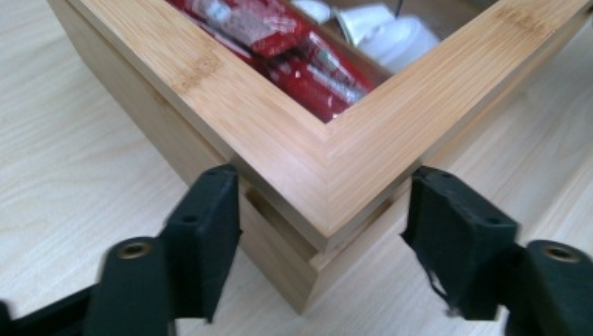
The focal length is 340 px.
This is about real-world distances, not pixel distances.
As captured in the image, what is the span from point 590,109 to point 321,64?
22.3cm

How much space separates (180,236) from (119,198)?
0.446 ft

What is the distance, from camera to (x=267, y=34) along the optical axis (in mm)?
137

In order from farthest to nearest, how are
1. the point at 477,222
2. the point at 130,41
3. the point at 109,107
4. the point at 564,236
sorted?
1. the point at 109,107
2. the point at 564,236
3. the point at 130,41
4. the point at 477,222

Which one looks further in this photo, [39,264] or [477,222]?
[39,264]

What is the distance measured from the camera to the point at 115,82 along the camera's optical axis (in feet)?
0.615

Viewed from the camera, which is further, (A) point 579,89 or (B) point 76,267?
(A) point 579,89

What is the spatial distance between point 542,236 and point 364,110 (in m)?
0.159

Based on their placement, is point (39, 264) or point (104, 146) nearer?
point (39, 264)

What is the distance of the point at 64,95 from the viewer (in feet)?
0.726

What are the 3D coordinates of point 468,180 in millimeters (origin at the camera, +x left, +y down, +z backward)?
(-103, 7, -201)

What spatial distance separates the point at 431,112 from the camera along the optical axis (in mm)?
91

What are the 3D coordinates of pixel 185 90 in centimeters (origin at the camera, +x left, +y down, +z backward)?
(3.1, -2.2, -9.4)

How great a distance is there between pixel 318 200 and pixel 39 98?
22.9 cm

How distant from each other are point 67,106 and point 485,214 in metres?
0.243

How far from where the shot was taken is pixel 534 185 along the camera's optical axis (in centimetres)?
20.2

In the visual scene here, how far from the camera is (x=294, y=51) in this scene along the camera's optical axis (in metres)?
0.138

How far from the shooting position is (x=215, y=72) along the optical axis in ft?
0.321

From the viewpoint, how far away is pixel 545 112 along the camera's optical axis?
23.5 cm

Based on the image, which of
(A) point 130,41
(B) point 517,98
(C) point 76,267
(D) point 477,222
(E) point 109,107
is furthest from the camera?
(B) point 517,98

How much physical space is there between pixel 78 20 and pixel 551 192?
0.279 meters

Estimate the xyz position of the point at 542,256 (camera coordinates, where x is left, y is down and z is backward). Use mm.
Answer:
(-46, 17, -62)

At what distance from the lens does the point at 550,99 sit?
0.242m
